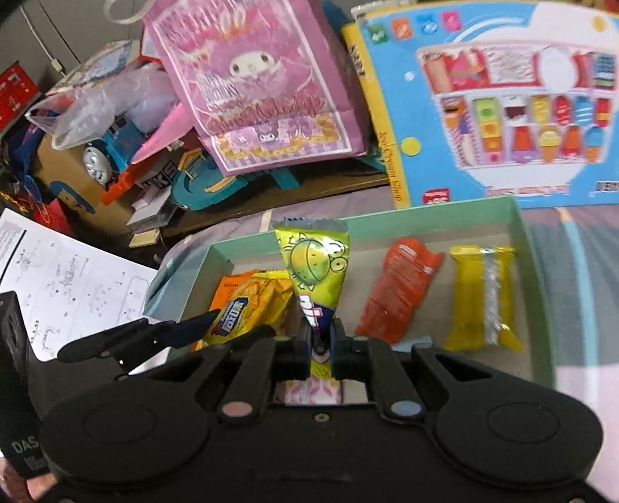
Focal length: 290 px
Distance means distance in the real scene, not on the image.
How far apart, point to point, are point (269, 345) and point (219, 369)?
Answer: About 2.0cm
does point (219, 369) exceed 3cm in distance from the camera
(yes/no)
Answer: Yes
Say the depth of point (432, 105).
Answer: About 23.6cm
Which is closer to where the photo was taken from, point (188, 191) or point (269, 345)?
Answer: Point (269, 345)
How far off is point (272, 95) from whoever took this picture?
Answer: About 26.2cm
